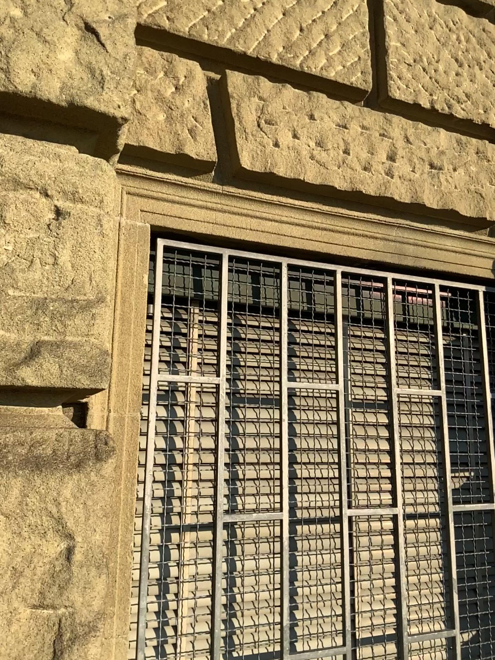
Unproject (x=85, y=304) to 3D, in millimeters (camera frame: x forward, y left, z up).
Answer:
(939, 278, 32)

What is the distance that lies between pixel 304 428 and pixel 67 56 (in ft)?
3.81

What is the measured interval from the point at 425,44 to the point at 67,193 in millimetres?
1519

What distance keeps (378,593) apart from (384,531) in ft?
0.61

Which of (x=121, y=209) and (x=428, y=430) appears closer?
(x=121, y=209)

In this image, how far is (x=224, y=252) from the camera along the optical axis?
1594mm

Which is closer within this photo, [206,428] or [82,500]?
[82,500]

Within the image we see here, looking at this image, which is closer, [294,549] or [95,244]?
[95,244]

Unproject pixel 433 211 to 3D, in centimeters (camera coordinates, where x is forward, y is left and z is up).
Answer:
(183, -62, 37)

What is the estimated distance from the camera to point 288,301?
1.68 m

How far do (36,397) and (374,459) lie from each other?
1.18 m

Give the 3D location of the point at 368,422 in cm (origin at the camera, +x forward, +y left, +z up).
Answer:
(181, -41, -33)

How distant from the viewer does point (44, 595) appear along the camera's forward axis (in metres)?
0.81

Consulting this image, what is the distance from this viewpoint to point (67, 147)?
1055 mm

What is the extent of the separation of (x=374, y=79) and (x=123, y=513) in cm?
155

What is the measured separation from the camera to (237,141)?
1539 millimetres

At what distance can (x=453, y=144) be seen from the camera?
73.7 inches

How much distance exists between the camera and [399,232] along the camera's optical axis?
180cm

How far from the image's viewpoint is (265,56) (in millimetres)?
1636

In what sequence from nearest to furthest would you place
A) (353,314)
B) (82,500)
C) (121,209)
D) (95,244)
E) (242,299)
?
1. (82,500)
2. (95,244)
3. (121,209)
4. (242,299)
5. (353,314)

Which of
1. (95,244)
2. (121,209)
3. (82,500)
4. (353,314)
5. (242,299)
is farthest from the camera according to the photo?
(353,314)

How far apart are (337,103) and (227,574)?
1.45 meters

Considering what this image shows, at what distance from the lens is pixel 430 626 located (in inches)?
70.2
